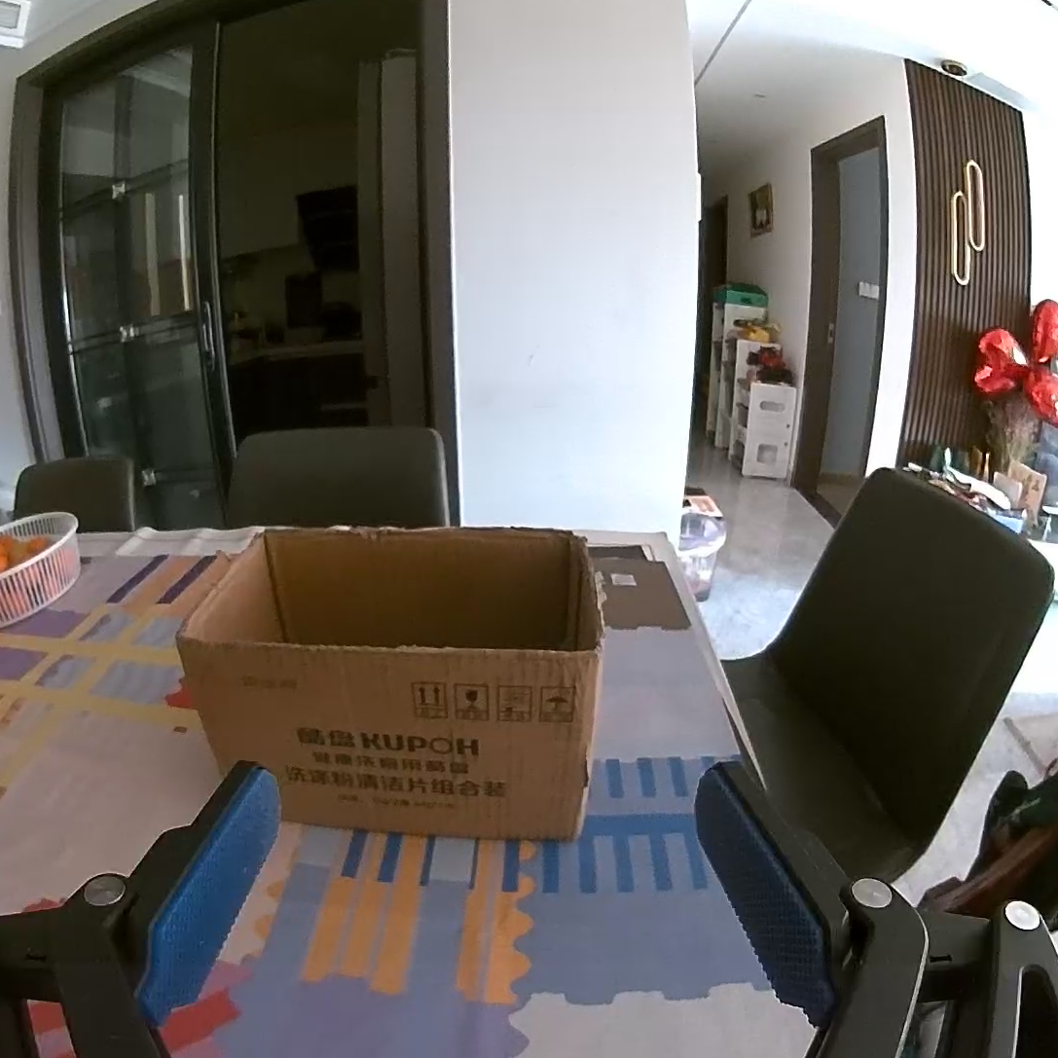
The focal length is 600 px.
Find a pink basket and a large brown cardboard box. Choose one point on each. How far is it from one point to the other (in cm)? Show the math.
Pink basket: at (0, 601), depth ≈ 57.8 cm
Large brown cardboard box: at (411, 680), depth ≈ 29.3 cm
Gap across the image ≈ 58.3 cm
Depth gap = 57.8 − 29.3 = 28.5 cm
Straight-line distance = √(gap across the image² + depth gap²) = √(58.3² + 28.5²) = 64.9 cm
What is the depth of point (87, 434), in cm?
174.3
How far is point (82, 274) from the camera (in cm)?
145.6
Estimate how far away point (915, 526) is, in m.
0.624
